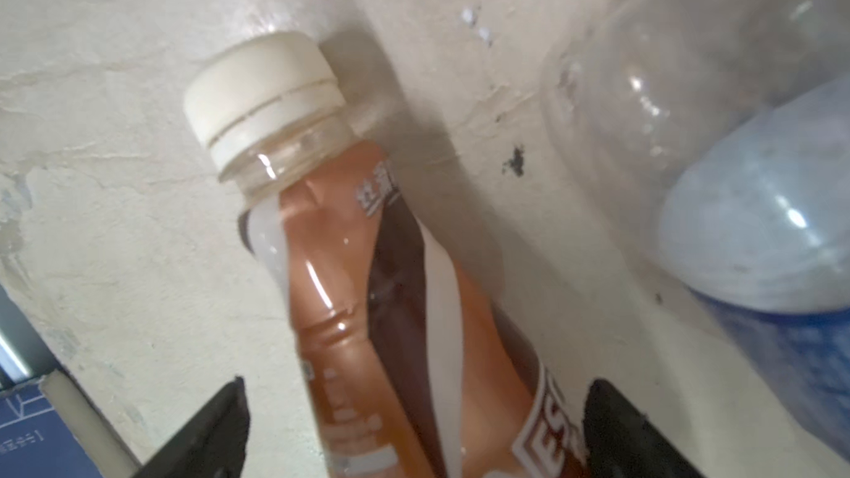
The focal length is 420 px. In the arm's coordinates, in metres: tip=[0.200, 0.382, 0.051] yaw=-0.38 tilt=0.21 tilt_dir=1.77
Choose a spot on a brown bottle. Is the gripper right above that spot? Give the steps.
Brown bottle: at (449, 436)
Spot straight below the gripper: (411, 419)
Gap right in the image ≈ 0.009 m
Gap up in the image ≈ 0.014 m (as if seen from straight overhead; perspective puts the point's pixel below the landing spot)
Image right, in the arm's axes = (cos(yaw), sin(yaw)) = (cos(-0.38), sin(-0.38)) = (0.929, -0.371)
Image up, in the arm's axes = (-sin(yaw), cos(yaw)) = (0.371, 0.929)
Move = gap right × image right + gap up × image up = 0.009 × (0.929, -0.371) + 0.014 × (0.371, 0.929) = (0.014, 0.010) m
Goal = tip + move = (0.200, 0.382) + (0.014, 0.010) = (0.214, 0.392) m
Distance to move = √(0.014² + 0.010²) = 0.017 m
Lined up (within 0.02 m)? 0.017 < 0.02, so yes
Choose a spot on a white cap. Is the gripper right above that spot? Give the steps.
White cap: at (268, 83)
Spot straight below the gripper: (411, 419)
Gap right in the image ≈ -0.027 m
Gap up in the image ≈ 0.070 m
Image right, in the arm's axes = (cos(yaw), sin(yaw)) = (cos(-0.38), sin(-0.38)) = (0.929, -0.371)
Image up, in the arm's axes = (-sin(yaw), cos(yaw)) = (0.371, 0.929)
Move = gap right × image right + gap up × image up = -0.027 × (0.929, -0.371) + 0.070 × (0.371, 0.929) = (0.001, 0.075) m
Goal = tip + move = (0.200, 0.382) + (0.001, 0.075) = (0.201, 0.457) m
Distance to move = √(0.001² + 0.075²) = 0.075 m
Lined up (within 0.02 m)? 0.075 ≥ 0.02, so no
